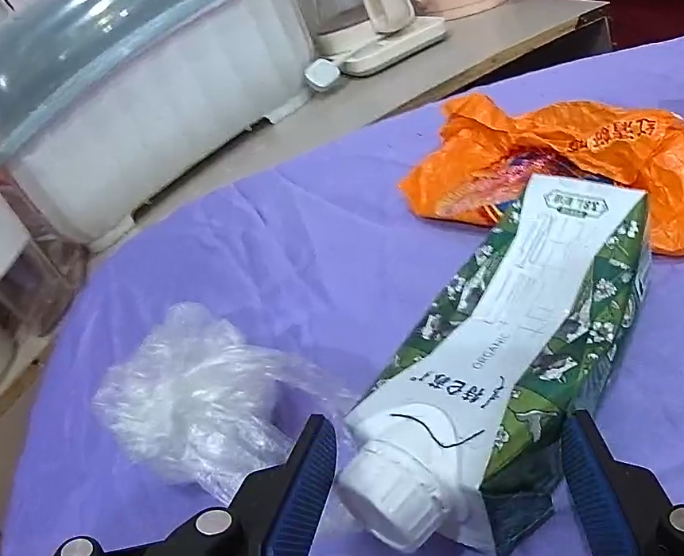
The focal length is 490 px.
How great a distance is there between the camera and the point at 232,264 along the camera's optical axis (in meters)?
0.289

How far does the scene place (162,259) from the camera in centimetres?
34.3

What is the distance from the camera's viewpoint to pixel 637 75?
267 mm

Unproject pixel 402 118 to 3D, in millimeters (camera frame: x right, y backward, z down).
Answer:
(40, -338, -114)

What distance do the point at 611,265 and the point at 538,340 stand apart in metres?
0.035

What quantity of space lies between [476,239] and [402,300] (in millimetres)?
44

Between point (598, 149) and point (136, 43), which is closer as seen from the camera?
point (598, 149)

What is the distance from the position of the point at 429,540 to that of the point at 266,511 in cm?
7.2

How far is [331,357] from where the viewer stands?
20.3 cm

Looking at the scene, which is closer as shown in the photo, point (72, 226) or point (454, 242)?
point (454, 242)

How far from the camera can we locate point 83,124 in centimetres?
44.2

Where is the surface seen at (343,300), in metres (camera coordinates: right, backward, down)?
(0.000, -0.224, 0.010)

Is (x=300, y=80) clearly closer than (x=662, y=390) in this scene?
No

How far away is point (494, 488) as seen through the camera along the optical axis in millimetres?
103

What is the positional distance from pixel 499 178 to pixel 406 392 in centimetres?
13.2

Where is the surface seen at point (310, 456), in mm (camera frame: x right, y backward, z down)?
(-8, -102, 38)

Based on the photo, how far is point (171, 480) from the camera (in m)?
0.173

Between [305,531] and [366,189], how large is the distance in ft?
0.726

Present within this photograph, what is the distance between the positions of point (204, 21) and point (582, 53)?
1.437 feet

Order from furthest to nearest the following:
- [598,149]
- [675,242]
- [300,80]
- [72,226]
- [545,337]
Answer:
[300,80], [72,226], [598,149], [675,242], [545,337]

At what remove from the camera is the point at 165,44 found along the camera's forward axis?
0.443m

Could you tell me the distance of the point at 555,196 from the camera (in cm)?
15.6

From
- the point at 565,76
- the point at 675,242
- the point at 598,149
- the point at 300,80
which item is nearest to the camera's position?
the point at 675,242
